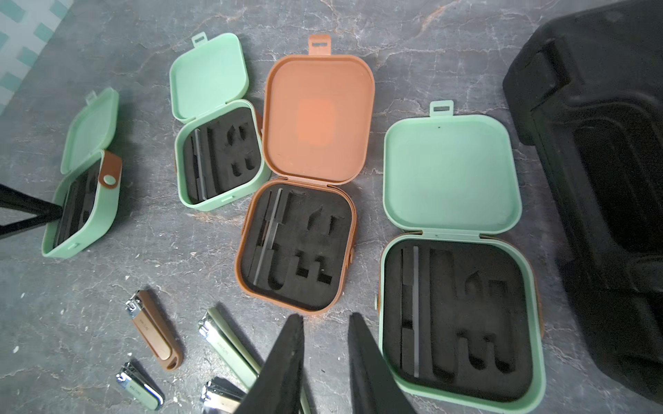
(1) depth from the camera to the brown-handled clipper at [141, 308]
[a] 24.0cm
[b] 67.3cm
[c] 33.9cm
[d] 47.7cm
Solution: [a] 24.0cm
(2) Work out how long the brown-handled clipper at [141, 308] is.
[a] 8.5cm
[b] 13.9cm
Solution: [a] 8.5cm
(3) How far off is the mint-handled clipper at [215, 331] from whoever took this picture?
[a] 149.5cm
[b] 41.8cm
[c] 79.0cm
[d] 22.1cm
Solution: [d] 22.1cm
